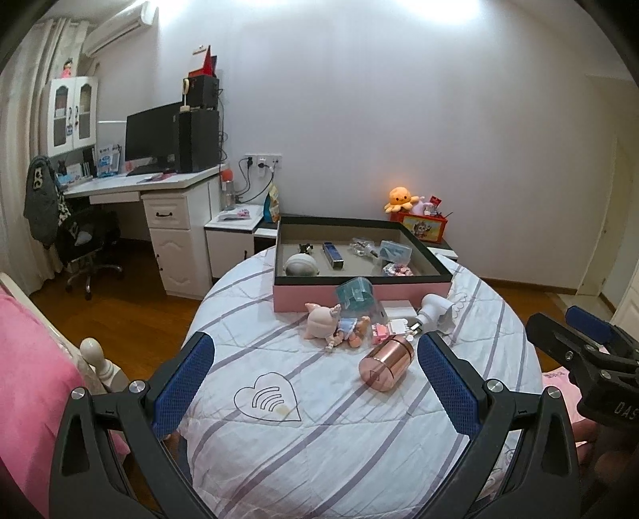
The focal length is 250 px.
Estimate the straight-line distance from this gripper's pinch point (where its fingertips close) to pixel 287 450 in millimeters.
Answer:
142

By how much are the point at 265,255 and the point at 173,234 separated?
0.950m

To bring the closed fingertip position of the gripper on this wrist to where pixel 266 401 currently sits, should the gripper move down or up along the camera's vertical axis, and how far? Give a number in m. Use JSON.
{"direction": "down", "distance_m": 0.105}

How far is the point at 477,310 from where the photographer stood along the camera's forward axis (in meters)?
0.362

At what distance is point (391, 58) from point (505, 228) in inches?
58.50

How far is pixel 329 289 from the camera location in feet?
1.091

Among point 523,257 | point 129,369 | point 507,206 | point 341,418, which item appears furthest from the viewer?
point 523,257

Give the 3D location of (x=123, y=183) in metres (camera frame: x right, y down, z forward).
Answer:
(-1.141, -0.479, 1.093)

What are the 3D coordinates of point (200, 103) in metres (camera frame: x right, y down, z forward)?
(-0.624, -0.877, 1.047)

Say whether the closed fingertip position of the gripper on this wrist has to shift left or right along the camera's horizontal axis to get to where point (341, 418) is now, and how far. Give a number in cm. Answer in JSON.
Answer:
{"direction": "right", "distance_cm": 2.8}

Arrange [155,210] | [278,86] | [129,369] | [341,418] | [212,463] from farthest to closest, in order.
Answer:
[278,86], [155,210], [129,369], [341,418], [212,463]

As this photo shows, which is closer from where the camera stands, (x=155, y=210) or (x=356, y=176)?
(x=155, y=210)

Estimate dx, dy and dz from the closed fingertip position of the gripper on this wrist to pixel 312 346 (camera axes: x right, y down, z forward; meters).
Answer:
(0.000, 0.068, 0.161)

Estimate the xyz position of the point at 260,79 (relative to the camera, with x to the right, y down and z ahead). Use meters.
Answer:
(-0.330, -1.135, 1.191)

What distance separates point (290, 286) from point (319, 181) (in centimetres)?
129.7

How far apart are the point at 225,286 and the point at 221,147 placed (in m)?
1.388

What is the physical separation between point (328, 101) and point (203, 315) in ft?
4.636

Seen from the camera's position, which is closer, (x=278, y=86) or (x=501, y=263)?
(x=278, y=86)

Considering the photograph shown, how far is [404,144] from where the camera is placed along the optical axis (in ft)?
4.345

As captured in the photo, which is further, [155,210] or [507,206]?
[507,206]

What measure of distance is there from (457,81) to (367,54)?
0.604 metres

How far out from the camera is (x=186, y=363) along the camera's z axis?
0.078 metres

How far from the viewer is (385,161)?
1394 mm

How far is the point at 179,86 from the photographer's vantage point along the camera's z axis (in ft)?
3.926

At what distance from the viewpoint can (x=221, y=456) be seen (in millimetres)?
159

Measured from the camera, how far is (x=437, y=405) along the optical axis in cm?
21.3

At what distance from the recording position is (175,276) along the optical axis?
4.273 ft
